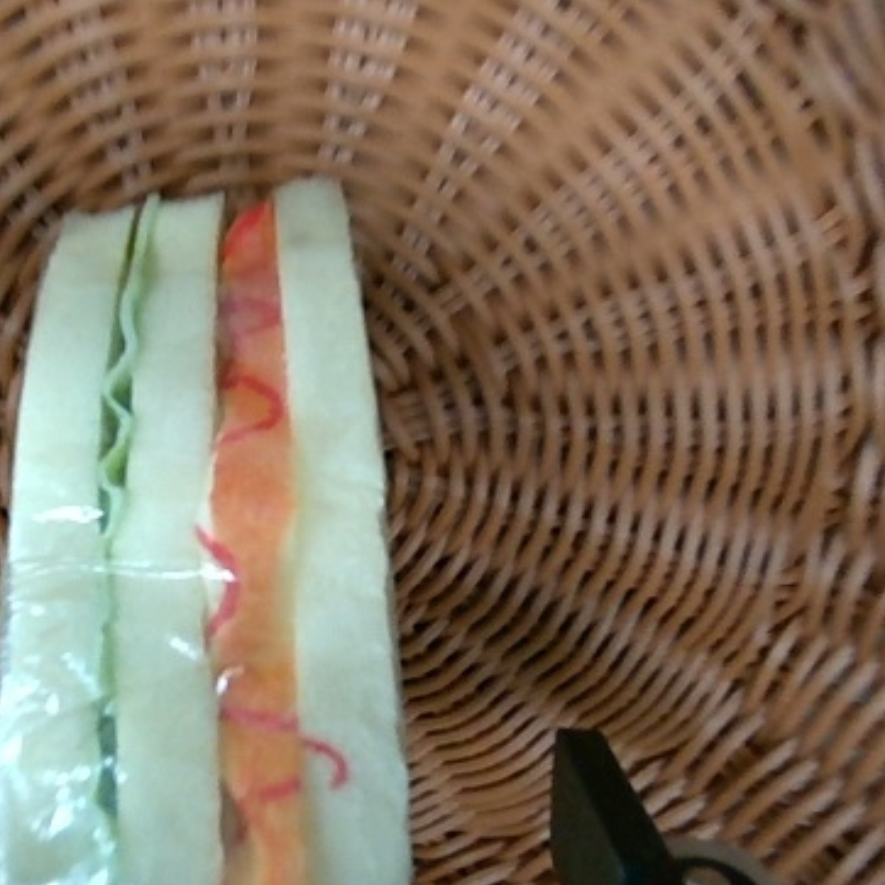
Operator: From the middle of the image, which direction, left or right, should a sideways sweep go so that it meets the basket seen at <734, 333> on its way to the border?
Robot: Right
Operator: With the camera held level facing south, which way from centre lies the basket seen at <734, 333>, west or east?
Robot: West
